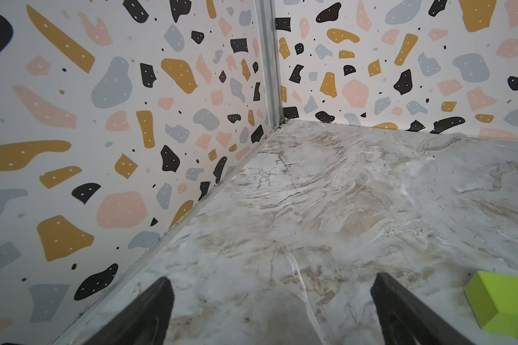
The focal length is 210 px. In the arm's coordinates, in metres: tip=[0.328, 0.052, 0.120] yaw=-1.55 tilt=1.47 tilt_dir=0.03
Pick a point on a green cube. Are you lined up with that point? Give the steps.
Green cube: pixel (509, 311)
Going straight down, the gripper lands: below the image
Gap right in the image ≈ 0.165 m
Gap up in the image ≈ 0.019 m
Image right, in the arm's axes = (cos(yaw), sin(yaw)) = (cos(-1.55), sin(-1.55)) = (0.021, -1.000)
Image up, in the arm's axes = (-sin(yaw), cos(yaw)) = (1.000, 0.021)
Move = gap right × image right + gap up × image up = 0.165 × (0.021, -1.000) + 0.019 × (1.000, 0.021) = (0.022, -0.165) m
New position = tip + move = (0.328, 0.052) + (0.022, -0.165) = (0.350, -0.113) m
Length of the move = √(0.022² + (-0.165)²) = 0.166 m
Lined up (within 0.02 m)? 0.166 ≥ 0.02, so no
